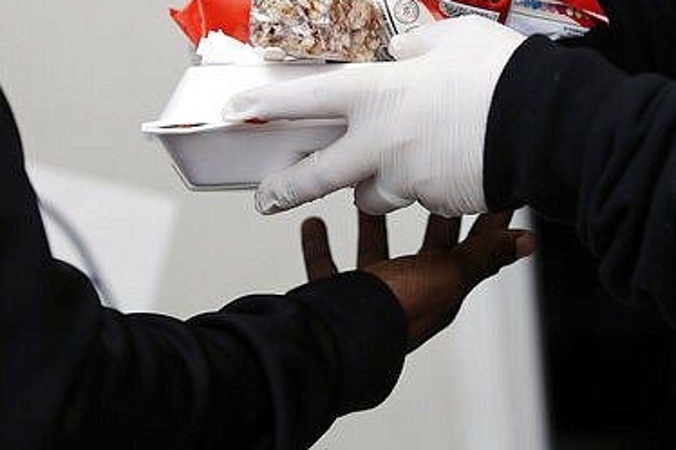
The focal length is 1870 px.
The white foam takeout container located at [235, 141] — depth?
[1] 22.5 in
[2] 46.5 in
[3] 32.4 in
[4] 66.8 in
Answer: 2
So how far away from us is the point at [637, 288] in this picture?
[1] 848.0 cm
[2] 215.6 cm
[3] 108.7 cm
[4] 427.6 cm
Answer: 3
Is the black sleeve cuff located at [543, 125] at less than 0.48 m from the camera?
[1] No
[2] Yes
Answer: 1
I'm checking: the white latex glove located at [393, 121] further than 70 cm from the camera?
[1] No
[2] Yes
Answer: 2
